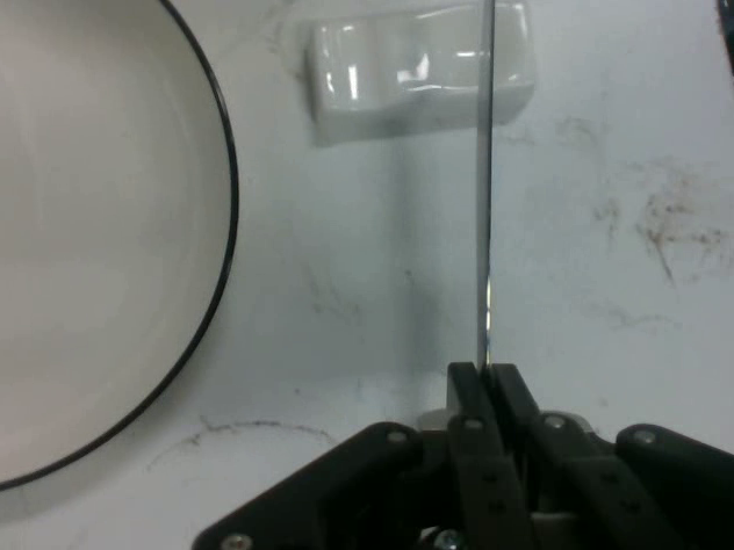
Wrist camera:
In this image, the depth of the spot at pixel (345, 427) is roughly 23.2 centimetres.
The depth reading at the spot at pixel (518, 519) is 9.9 centimetres.
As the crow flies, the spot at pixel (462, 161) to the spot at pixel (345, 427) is 9.7 centimetres.
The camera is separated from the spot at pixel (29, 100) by 22.8 centimetres.
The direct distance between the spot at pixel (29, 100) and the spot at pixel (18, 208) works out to 3.5 centimetres.
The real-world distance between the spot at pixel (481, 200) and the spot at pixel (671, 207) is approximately 6.5 centimetres.
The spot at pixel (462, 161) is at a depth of 23.7 centimetres.
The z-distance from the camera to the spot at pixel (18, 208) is 22.7 centimetres.
